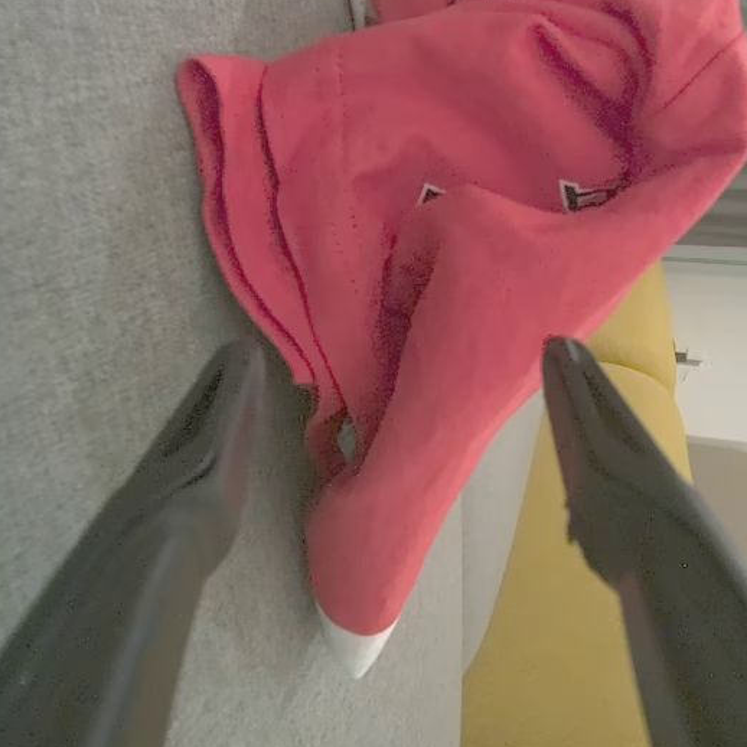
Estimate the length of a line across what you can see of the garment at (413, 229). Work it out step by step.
True size ≈ 9.6 cm
Opposite edges: (179, 84), (585, 337)
Size in pixels = √((585 - 179)² + (337 - 84)²) = 478 px
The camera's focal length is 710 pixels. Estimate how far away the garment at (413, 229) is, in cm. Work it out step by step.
Depth = focal length × true size / size in pixels = 710 × 9.6 / 478 = 14.3 cm
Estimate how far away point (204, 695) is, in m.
0.165
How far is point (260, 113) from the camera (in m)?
0.154
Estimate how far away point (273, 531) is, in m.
0.188
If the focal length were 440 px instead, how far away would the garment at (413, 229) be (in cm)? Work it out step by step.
Depth = focal length × true size / size in pixels = 440 × 9.6 / 478 = 8.8 cm
